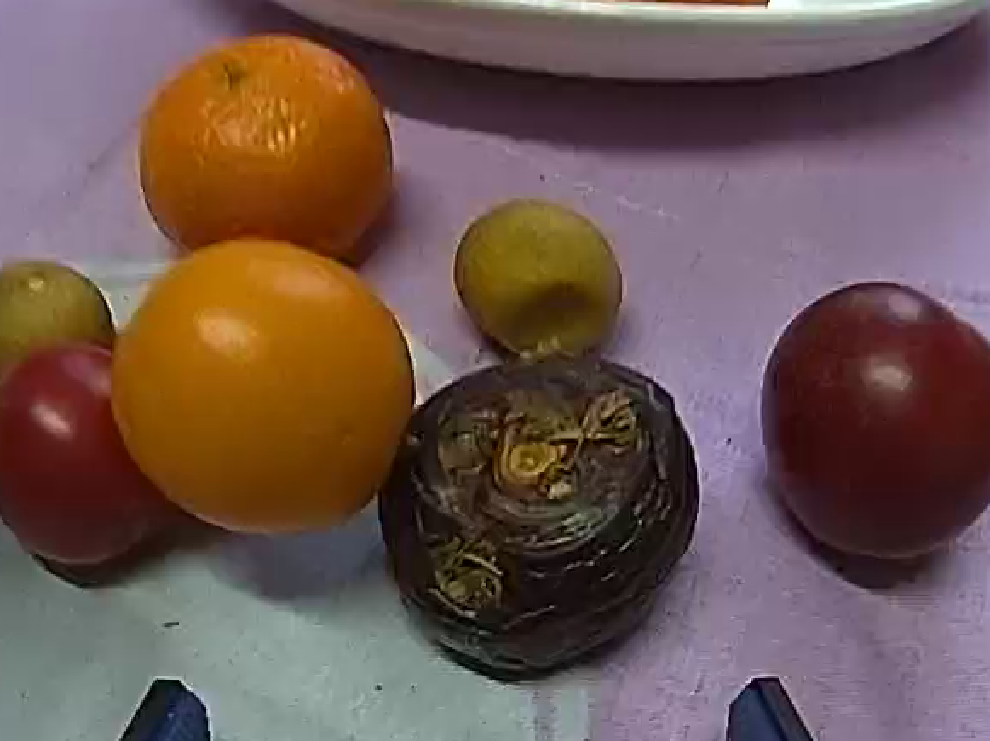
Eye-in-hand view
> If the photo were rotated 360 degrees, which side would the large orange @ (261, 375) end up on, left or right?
left
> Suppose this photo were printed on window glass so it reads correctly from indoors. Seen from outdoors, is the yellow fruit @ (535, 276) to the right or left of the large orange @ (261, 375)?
left
